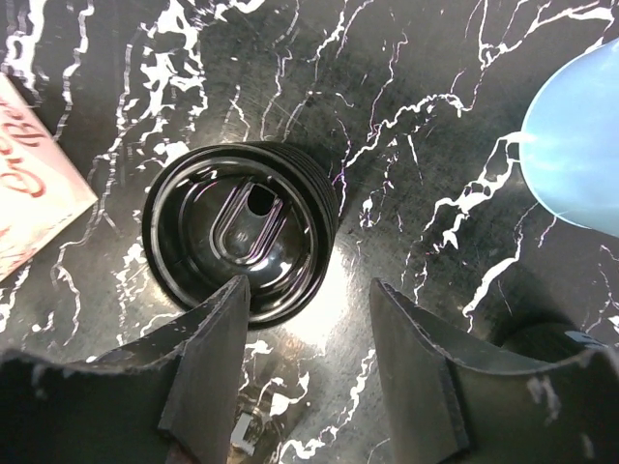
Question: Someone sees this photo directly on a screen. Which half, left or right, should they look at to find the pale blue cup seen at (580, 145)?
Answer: right

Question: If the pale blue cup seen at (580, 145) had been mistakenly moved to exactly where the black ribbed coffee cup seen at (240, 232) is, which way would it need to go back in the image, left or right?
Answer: right

